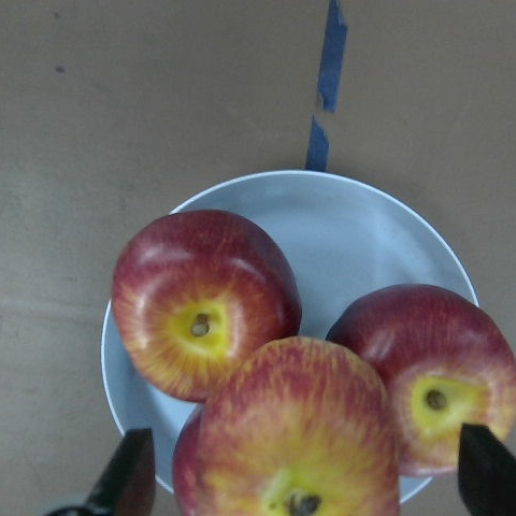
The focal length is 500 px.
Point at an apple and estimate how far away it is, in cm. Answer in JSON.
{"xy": [205, 290], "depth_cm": 18.0}
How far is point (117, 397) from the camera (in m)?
0.246
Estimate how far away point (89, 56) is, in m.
0.233
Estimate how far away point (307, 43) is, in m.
0.230
